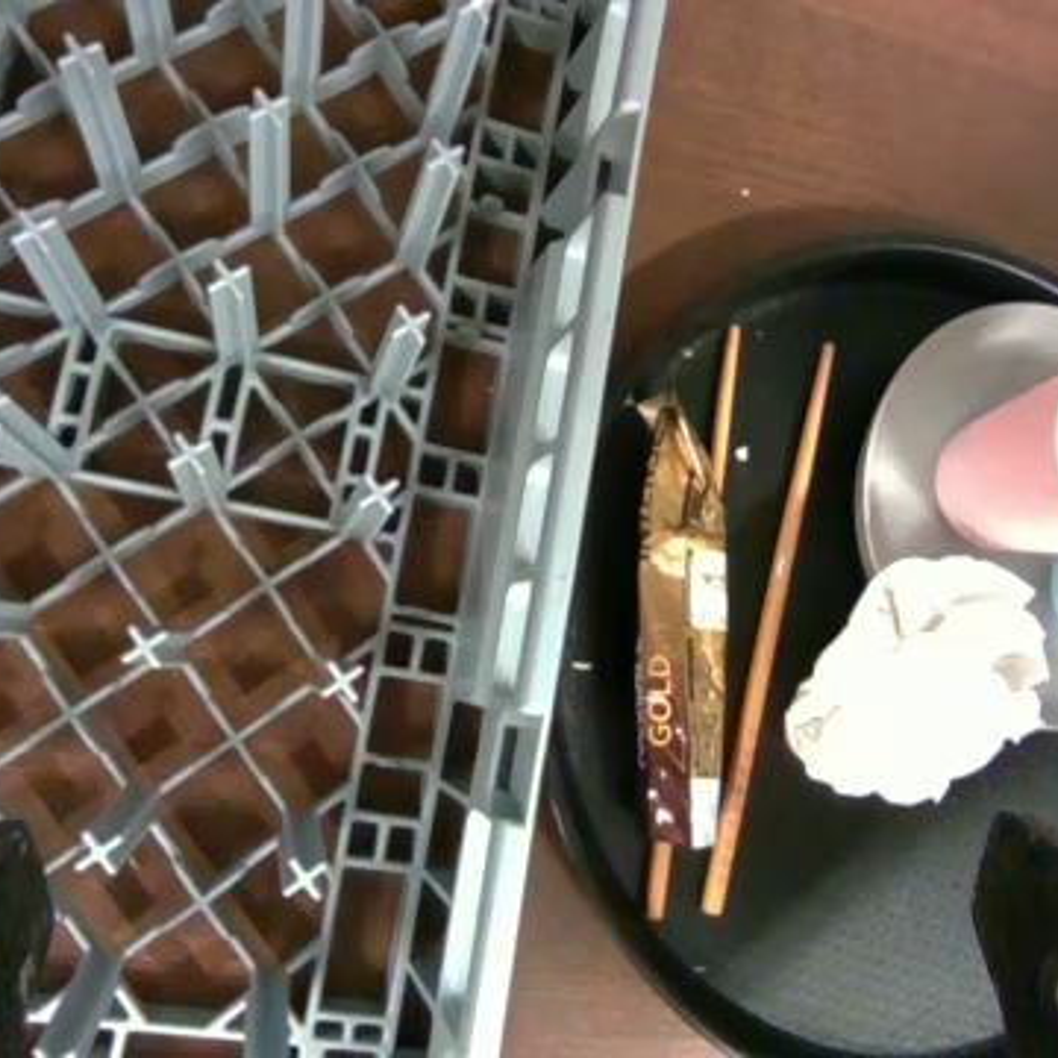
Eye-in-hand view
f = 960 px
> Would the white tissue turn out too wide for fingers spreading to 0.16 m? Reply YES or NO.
NO
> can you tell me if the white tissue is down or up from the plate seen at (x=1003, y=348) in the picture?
down
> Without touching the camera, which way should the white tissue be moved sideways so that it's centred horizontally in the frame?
left
